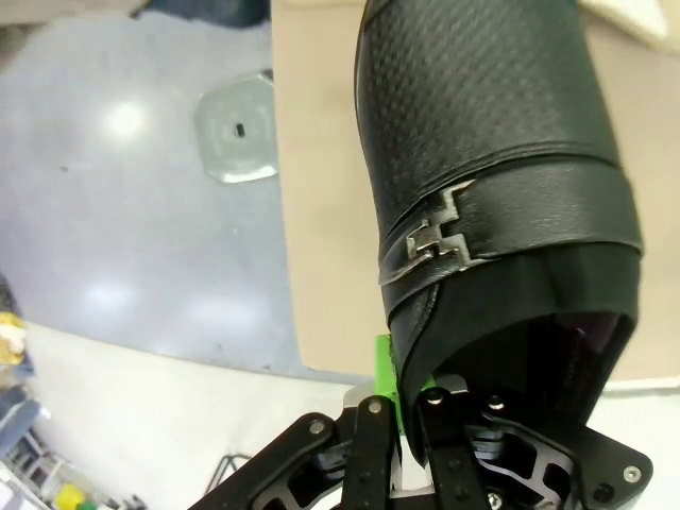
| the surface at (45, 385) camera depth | 2.37 meters. |
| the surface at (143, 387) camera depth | 1.96 meters. |
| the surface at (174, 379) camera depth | 1.86 meters. |
